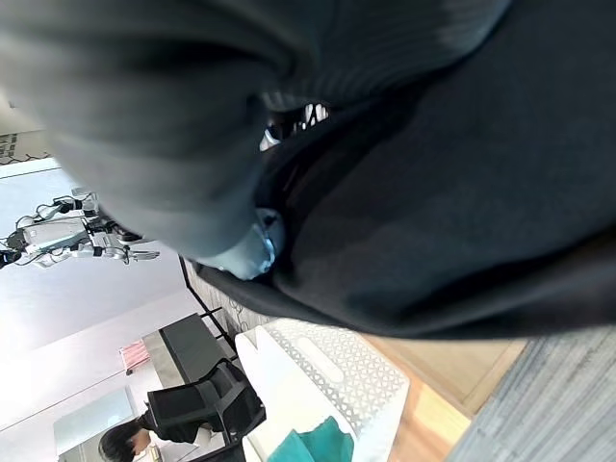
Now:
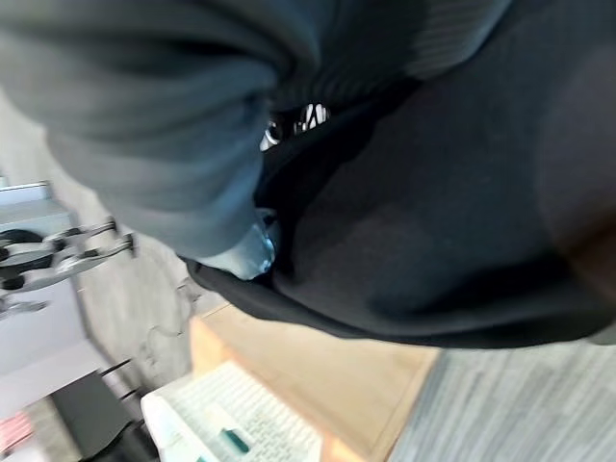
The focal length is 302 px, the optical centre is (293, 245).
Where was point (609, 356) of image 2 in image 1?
out of view
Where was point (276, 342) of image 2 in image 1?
hidden
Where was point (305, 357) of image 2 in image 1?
hidden
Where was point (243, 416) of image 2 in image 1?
[332, 351]
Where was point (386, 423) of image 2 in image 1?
[481, 379]
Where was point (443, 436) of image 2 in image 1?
[538, 412]
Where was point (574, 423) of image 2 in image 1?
out of view
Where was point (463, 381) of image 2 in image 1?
[572, 357]
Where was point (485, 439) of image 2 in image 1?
[590, 421]
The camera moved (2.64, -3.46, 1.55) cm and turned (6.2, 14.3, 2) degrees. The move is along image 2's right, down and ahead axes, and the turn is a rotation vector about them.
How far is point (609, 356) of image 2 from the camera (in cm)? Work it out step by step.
Match in image 1: out of view, so can't triangulate
Depth: about 63.7 cm
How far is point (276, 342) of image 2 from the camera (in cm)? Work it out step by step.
Match in image 1: hidden, so can't triangulate
Depth: about 60.5 cm
